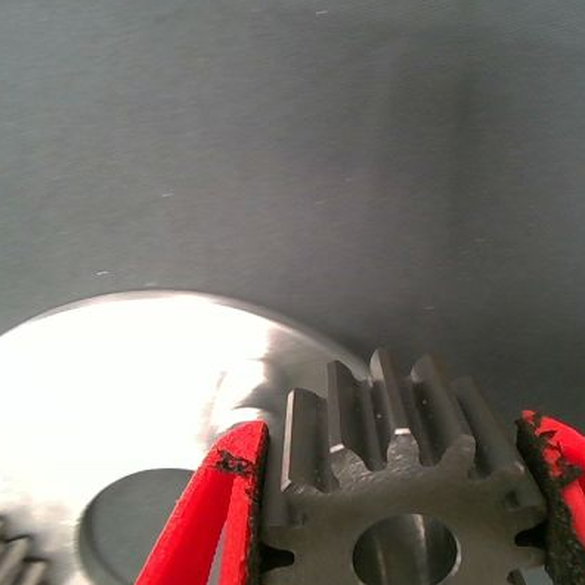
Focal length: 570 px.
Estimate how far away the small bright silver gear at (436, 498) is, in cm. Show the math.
Real span ≈ 3.5 cm
Edges: (285, 498), (542, 498)
Span in the image = 542 - 285 = 257 px
Distance = focal length · real span / span in the image = 570 · 3.5 / 257 = 7.8 cm
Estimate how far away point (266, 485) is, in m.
0.082
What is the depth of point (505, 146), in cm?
12.9
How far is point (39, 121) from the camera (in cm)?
12.2
